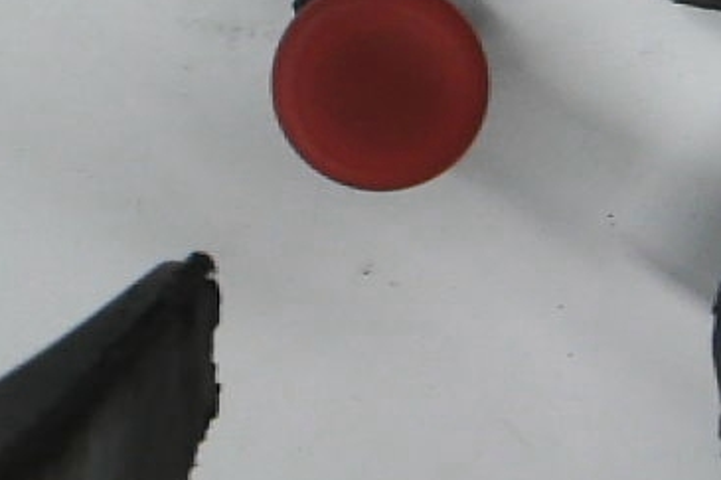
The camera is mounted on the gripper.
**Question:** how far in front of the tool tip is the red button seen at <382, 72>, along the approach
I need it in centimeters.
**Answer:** 6.4 cm

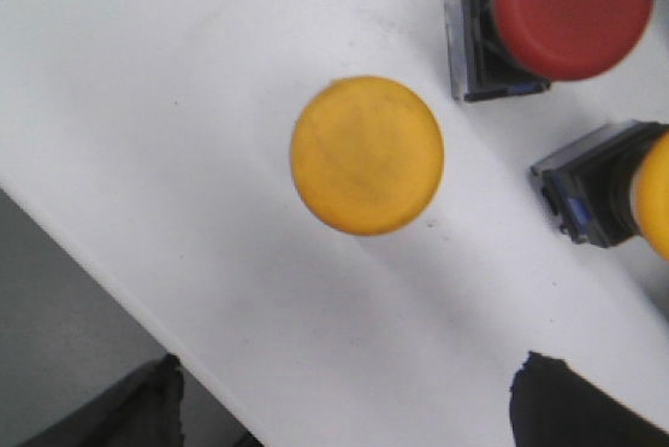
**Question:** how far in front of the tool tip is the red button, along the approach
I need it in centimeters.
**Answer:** 5.2 cm

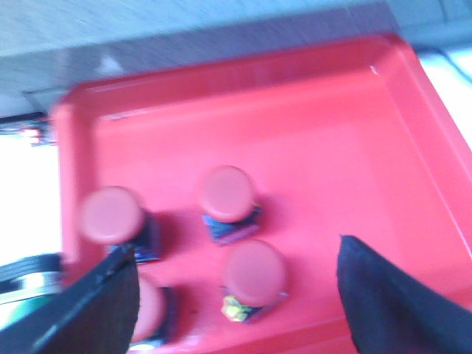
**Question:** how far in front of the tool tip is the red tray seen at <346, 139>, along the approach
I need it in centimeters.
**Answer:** 22.8 cm

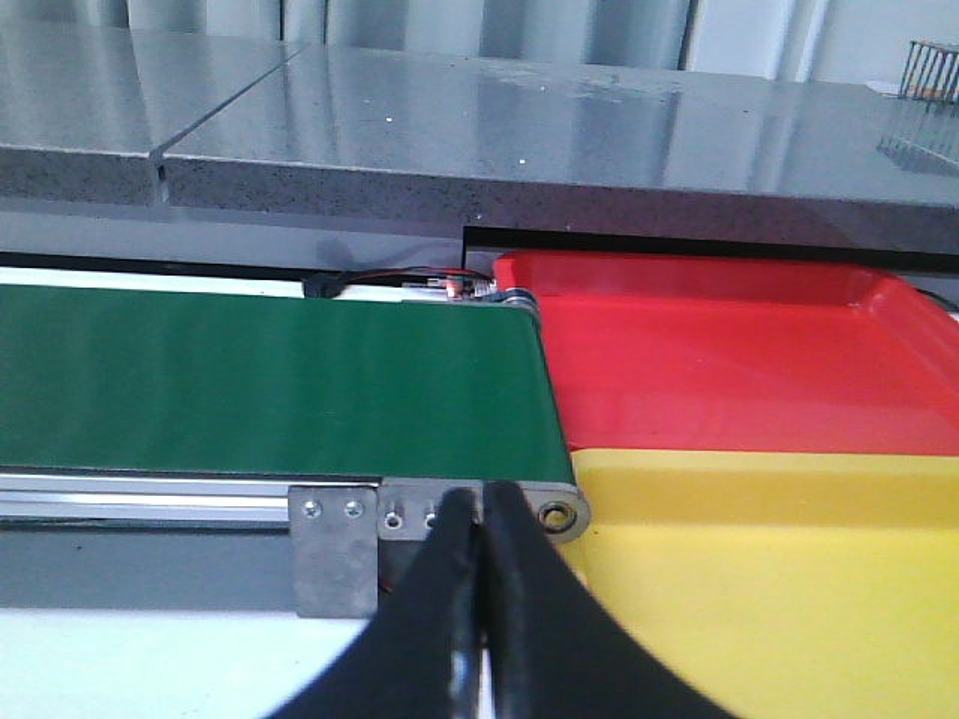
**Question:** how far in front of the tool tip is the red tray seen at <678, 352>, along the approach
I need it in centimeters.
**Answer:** 39.3 cm

